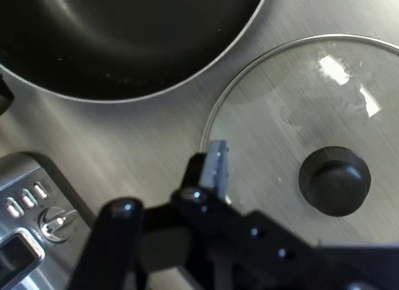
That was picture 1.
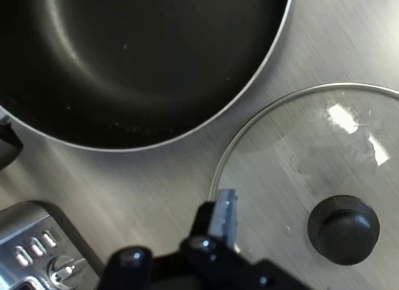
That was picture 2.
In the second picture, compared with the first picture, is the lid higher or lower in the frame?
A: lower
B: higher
A
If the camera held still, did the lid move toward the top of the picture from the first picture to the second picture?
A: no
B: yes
A
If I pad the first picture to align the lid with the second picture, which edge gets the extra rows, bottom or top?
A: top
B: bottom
A
